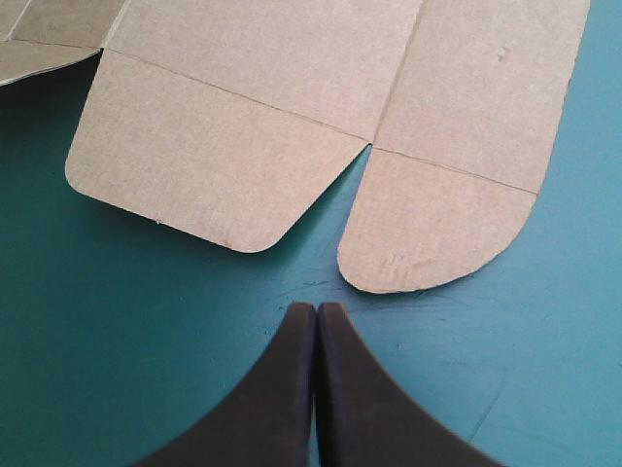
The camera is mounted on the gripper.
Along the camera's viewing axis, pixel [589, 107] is 26.1 centimeters out.
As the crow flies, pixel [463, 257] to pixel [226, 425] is 19.9 centimeters.
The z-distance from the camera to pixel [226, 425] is 6.9 centimeters.
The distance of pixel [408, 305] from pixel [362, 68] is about 13.9 centimeters.
